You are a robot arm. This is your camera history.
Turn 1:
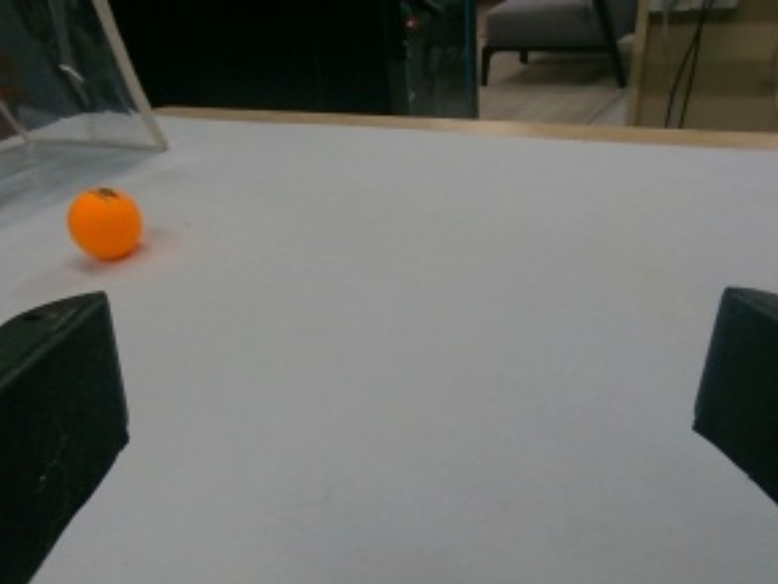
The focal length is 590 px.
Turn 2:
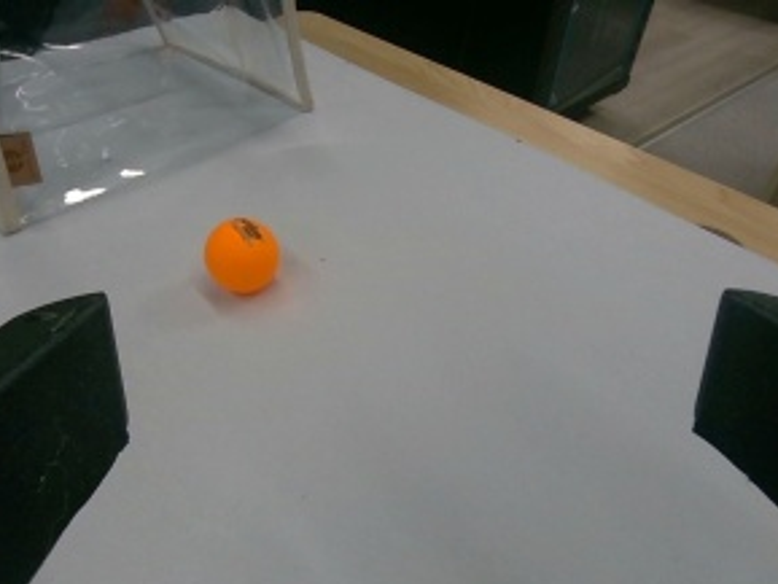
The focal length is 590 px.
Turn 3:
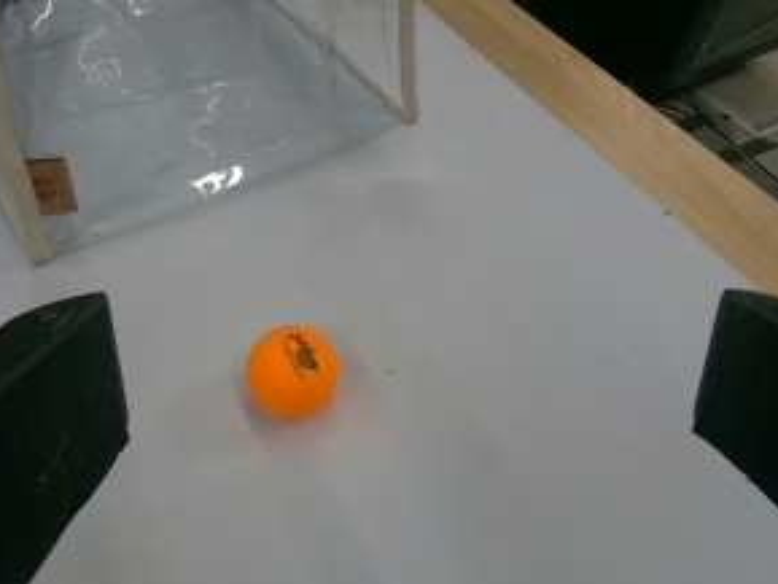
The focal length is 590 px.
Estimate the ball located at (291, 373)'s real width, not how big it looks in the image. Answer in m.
0.038 meters

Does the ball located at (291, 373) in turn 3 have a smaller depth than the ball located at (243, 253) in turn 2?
yes

